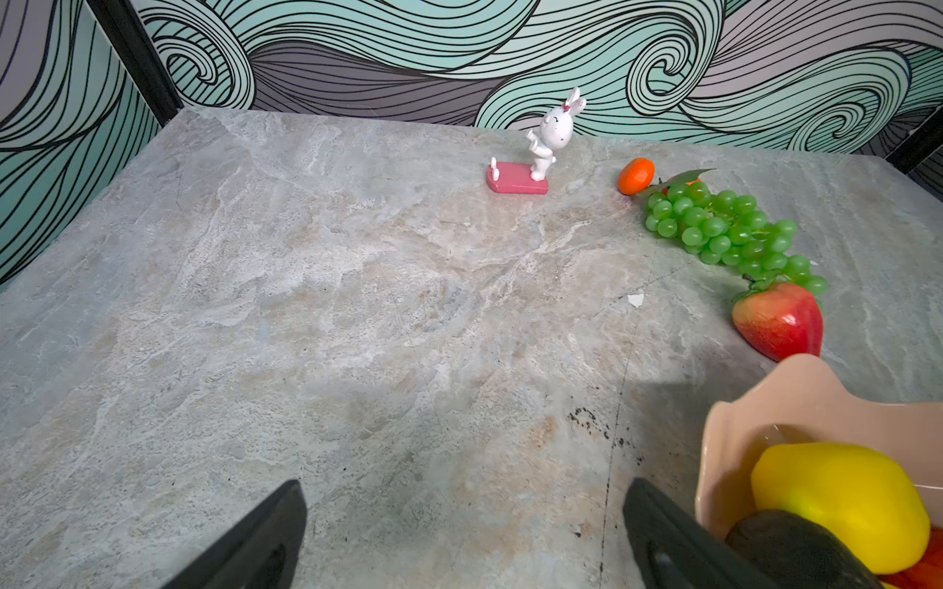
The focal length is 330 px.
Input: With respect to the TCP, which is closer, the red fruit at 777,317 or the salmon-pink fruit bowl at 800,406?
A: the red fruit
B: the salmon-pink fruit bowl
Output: B: the salmon-pink fruit bowl
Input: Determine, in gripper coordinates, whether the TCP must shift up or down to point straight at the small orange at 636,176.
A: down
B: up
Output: B: up
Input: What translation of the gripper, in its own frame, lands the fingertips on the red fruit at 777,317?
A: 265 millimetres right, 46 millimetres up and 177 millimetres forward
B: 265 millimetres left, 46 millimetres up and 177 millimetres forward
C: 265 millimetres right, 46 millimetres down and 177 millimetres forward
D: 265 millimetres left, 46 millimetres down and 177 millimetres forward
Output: C: 265 millimetres right, 46 millimetres down and 177 millimetres forward
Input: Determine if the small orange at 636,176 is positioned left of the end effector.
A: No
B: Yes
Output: A: No
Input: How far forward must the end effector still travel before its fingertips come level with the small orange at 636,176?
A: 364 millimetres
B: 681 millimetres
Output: A: 364 millimetres
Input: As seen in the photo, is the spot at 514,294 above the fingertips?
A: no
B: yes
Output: B: yes
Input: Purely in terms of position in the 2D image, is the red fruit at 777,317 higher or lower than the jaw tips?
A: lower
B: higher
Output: B: higher
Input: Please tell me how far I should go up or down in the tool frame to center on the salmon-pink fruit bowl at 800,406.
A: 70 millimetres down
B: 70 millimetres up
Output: A: 70 millimetres down
